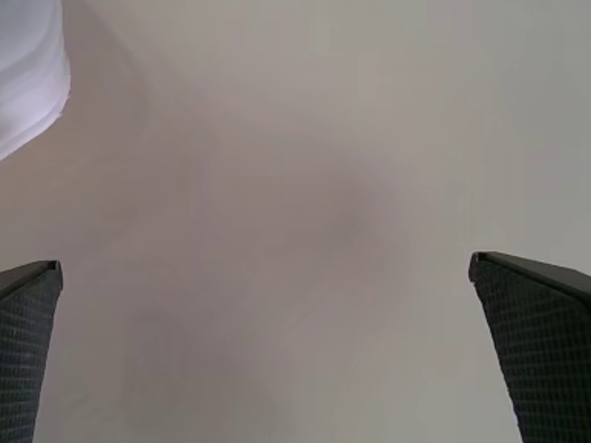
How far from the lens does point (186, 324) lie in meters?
0.107

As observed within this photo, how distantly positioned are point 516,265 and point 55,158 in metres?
0.083

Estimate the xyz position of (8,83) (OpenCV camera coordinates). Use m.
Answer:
(-0.051, -0.025, 0.102)

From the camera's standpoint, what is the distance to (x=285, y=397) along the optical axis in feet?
0.341

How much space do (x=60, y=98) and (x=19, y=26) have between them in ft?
0.056

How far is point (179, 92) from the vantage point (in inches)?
5.09

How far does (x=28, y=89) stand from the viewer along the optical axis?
10.7cm

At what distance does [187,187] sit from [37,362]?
49 millimetres

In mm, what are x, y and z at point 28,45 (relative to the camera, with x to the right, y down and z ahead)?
(-48, -32, 103)

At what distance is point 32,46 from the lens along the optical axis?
4.09 inches

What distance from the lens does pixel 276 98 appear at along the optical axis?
0.451 feet

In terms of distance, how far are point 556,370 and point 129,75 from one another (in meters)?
0.095

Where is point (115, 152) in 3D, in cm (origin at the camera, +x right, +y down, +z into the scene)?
(-3.6, -1.4, 11.8)

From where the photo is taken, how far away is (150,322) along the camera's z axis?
10.5 centimetres

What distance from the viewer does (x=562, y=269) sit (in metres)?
0.089

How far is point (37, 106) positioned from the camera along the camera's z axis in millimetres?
111

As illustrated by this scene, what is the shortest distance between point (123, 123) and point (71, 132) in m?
0.011

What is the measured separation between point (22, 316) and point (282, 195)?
64 millimetres
